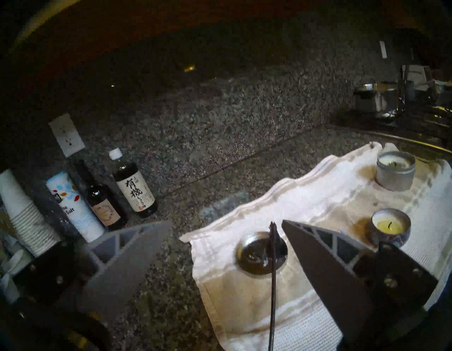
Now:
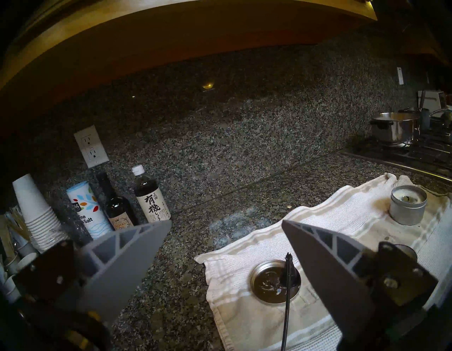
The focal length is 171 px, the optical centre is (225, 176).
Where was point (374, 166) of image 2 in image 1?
[358, 136]
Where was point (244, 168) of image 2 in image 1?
[227, 146]
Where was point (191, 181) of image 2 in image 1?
[173, 163]
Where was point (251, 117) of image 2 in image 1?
[231, 91]
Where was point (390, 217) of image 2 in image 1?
[377, 183]
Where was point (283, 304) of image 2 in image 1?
[270, 275]
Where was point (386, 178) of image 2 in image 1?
[371, 147]
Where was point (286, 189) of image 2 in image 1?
[270, 163]
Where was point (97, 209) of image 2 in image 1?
[78, 199]
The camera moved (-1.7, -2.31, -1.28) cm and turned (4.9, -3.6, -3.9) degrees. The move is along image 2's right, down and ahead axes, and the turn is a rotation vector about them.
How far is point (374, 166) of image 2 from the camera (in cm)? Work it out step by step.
Same point in image 1: (358, 136)
Lens distortion: too large to triangulate
Estimated depth: about 52.1 cm
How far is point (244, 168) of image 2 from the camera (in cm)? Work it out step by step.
Same point in image 1: (227, 146)
Lens distortion: small
Corrected for the turn = (227, 146) rotated by (-4.9, 3.6, 3.9) degrees = (239, 161)
Shift in y = 161 - 168 = -7 px, too small to triangulate
Estimated depth: about 61.8 cm
